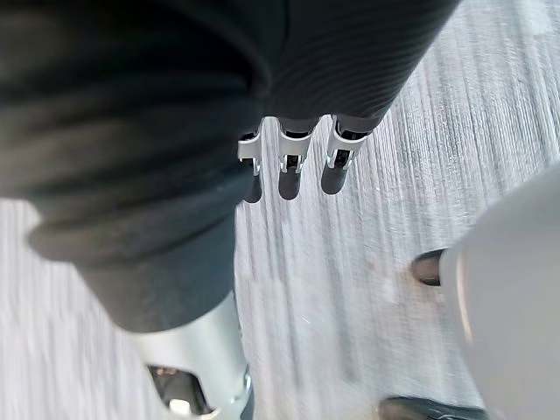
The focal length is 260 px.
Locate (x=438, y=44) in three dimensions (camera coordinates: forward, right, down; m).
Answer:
(0.515, 0.325, -0.348)

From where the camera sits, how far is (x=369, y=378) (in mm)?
530

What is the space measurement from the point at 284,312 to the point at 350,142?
0.53m

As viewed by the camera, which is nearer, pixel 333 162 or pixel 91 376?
pixel 333 162

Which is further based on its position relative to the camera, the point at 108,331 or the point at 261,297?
the point at 108,331

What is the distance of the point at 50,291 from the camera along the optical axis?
101.0 centimetres

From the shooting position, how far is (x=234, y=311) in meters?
0.08

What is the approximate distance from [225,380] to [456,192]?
21.99 inches

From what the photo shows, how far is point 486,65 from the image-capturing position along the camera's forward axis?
1.593ft

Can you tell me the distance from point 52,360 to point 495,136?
1495mm

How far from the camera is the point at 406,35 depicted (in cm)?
6.1

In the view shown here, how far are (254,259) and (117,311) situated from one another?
0.58 meters

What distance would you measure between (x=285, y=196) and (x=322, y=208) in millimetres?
397

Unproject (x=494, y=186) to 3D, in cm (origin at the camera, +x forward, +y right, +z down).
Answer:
(47.4, 39.8, -6.3)

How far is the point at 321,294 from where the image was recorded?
575mm

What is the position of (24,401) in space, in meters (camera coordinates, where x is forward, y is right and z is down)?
(1.079, -1.042, 0.751)

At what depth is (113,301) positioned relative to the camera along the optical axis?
0.203 ft

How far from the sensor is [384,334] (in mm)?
524

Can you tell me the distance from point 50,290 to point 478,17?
4.892ft

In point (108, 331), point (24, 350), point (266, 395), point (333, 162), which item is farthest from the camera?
point (24, 350)

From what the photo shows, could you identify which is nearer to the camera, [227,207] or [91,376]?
[227,207]

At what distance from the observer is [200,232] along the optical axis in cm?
6.1

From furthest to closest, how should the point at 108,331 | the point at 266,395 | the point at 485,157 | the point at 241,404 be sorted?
the point at 108,331 → the point at 266,395 → the point at 485,157 → the point at 241,404
